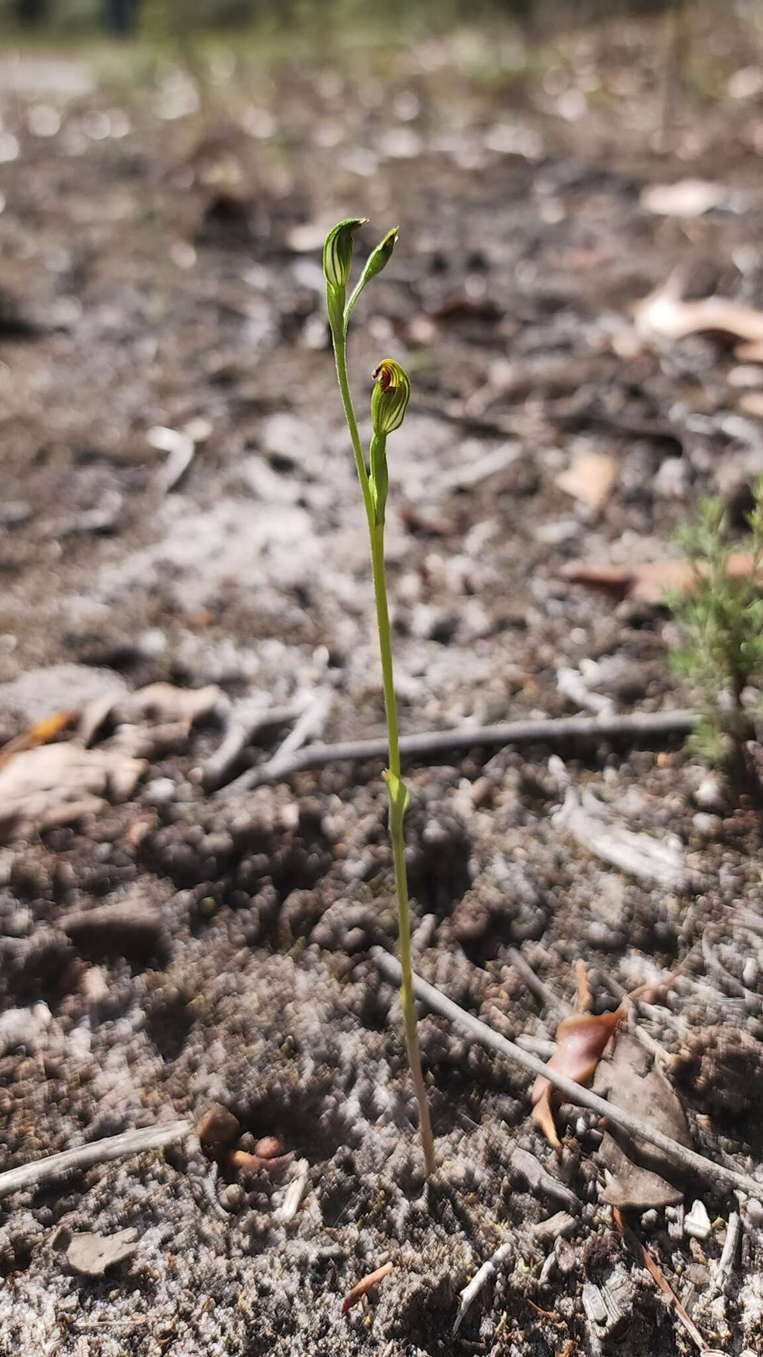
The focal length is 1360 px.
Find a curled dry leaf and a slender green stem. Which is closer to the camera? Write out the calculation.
Curled dry leaf: pixel (650, 576), depth ≈ 37.3 cm
Slender green stem: pixel (394, 751), depth ≈ 21.2 cm
Comparison: 21.2 < 37.3
Closer: slender green stem
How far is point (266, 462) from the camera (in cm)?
44.8
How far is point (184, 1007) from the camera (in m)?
0.270
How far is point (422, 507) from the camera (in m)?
0.422
